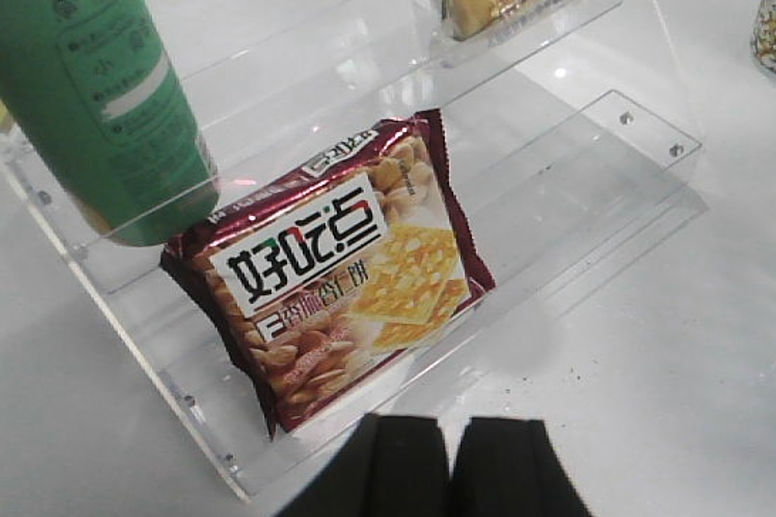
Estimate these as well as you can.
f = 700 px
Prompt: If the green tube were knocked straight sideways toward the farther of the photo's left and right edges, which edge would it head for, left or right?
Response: Right.

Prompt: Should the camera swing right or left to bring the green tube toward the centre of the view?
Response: Left.

